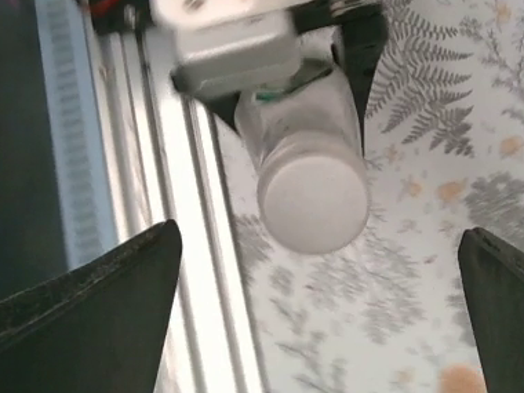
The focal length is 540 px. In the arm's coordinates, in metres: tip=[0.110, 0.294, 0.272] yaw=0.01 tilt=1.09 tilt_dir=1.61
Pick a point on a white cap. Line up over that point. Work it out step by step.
White cap: at (315, 197)
Spot straight below the gripper: (327, 247)
Error right in the image ≈ -0.004 m
Error up in the image ≈ 0.016 m
Image right, in the arm's axes = (cos(yaw), sin(yaw)) = (cos(0.01), sin(0.01)) = (1.000, 0.010)
Image up, in the arm's axes = (-sin(yaw), cos(yaw)) = (-0.010, 1.000)
Move = error right * image right + error up * image up = -0.004 * (1.000, 0.010) + 0.016 * (-0.010, 1.000) = (-0.004, 0.016) m
New position = tip + move = (0.110, 0.294) + (-0.004, 0.016) = (0.106, 0.310) m
Length of the move = sqrt((-0.004)^2 + 0.016^2) = 0.016 m
Already lined up (within 0.02 m)? 0.016 < 0.02, so yes
